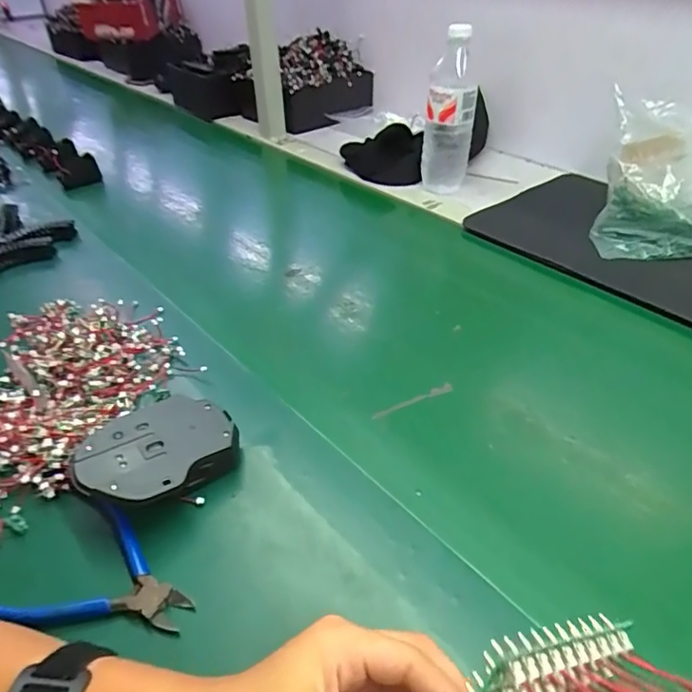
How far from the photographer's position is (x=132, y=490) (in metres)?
0.359

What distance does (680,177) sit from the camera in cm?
67.8

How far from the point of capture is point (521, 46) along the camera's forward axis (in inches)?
38.96

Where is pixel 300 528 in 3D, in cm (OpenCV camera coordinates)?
(-3.3, 13.2, 38.4)

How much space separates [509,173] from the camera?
97.6 centimetres

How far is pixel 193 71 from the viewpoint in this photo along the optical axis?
115.2cm

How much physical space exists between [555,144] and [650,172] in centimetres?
39.8

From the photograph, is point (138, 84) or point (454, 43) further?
point (138, 84)

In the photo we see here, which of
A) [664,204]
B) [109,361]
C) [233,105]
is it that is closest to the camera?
[109,361]

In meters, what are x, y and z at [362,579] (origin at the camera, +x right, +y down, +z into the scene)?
(0.011, 0.153, 0.348)

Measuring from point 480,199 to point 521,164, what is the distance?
0.777ft

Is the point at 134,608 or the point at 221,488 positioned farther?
the point at 221,488

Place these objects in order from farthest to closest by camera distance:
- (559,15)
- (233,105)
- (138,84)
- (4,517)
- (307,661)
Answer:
(138,84)
(233,105)
(559,15)
(4,517)
(307,661)

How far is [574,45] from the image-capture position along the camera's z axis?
0.950 meters

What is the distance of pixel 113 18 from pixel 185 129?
0.631 metres

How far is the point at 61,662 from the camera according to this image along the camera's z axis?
0.850 ft

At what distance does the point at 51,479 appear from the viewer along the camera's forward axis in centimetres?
40.3

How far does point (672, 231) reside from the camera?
0.682 m

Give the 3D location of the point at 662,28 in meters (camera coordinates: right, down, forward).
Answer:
(0.523, -0.526, 0.879)

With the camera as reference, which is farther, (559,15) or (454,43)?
(559,15)

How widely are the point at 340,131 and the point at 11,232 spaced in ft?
2.199

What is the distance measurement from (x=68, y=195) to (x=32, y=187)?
71 millimetres

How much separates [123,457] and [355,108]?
1020 mm
